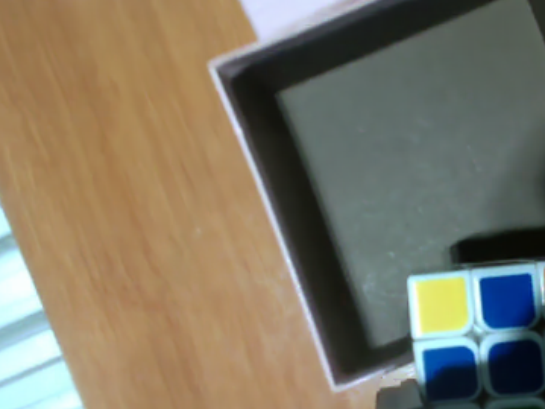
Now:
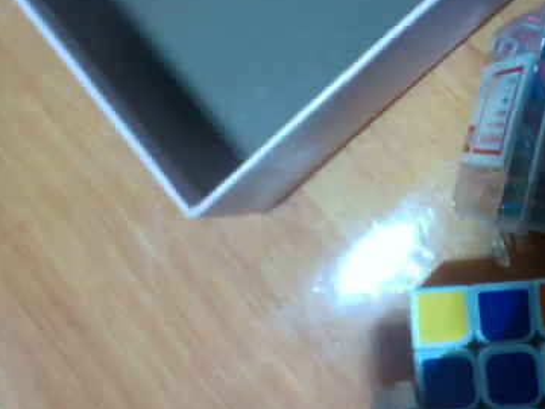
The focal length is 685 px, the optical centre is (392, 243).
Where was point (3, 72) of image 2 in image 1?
[202, 189]
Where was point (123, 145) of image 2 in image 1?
[274, 273]
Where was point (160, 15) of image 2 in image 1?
[334, 193]
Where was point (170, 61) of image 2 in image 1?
[331, 228]
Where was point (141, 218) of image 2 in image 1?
[270, 331]
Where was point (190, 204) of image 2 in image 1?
[336, 389]
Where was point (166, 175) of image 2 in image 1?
[327, 366]
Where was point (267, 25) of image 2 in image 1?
[411, 227]
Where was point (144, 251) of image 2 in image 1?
[264, 356]
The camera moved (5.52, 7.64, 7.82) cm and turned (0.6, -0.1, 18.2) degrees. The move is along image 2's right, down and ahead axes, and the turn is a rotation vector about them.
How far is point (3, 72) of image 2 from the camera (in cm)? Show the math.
Same point in image 1: (202, 189)
Lens distortion: small
Corrected for the turn = (202, 189) rotated by (-0.6, 0.1, -18.2) degrees = (197, 258)
Shift in x = 197 − 3 = 194 px
Pixels from centre = 197 − 392 = -195 px
Depth = (focal length × move right − pixels from centre × move ahead) / shift = (685 × 5.52 − (-195) × 7.82) / 194 = (3781.2 − (-1524.9)) / 194 = 5306.1 / 194 = 27.4 cm
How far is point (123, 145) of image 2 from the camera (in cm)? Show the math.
Same point in image 1: (274, 273)
Lens distortion: small
Corrected for the turn = (274, 273) rotated by (-0.6, 0.1, -18.2) degrees = (292, 315)
Shift in y = 315 − 145 = 170 px
Pixels from centre = 315 − 243 = 72 px
Depth = (focal length × move down − pixels from centre × move ahead) / shift = (685 × 7.64 − 72 × 7.82) / 170 = (5233.4 − 563.04) / 170 = 4670.36 / 170 = 27.5 cm
